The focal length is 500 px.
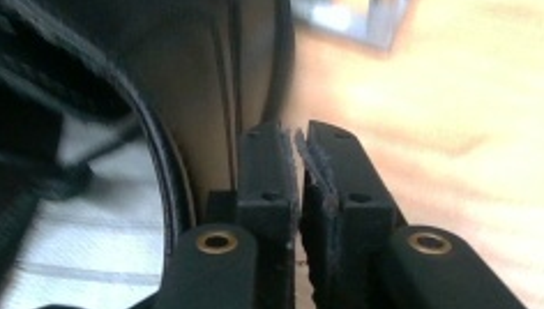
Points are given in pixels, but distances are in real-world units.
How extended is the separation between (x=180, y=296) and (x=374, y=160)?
5.23 inches

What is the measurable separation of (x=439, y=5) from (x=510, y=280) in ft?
0.381

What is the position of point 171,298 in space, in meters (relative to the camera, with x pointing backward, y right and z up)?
(-0.062, -0.012, -0.018)

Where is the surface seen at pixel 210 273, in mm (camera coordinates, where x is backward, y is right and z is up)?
(-67, -8, -16)

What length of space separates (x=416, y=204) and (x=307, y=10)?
3.71 inches

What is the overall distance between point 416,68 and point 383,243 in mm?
140

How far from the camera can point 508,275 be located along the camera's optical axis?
0.164m

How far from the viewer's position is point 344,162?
0.304ft

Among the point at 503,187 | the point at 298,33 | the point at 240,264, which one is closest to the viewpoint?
the point at 240,264

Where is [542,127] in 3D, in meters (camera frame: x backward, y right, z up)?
(-0.188, 0.099, 0.010)

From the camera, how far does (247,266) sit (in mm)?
69

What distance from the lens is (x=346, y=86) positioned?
0.656 feet

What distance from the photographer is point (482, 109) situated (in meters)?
0.192

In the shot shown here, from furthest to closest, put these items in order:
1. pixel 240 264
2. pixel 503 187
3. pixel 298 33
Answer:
pixel 298 33 → pixel 503 187 → pixel 240 264

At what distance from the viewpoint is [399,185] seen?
18.0 centimetres

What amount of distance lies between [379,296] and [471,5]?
17.7 centimetres

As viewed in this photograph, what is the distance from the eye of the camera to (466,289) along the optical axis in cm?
6.5

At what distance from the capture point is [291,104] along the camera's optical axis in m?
0.198

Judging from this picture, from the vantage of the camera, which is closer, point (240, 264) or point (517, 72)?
point (240, 264)

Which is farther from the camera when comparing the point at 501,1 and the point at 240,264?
the point at 501,1

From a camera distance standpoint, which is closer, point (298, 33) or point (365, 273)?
point (365, 273)

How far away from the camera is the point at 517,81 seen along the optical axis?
19.7 cm
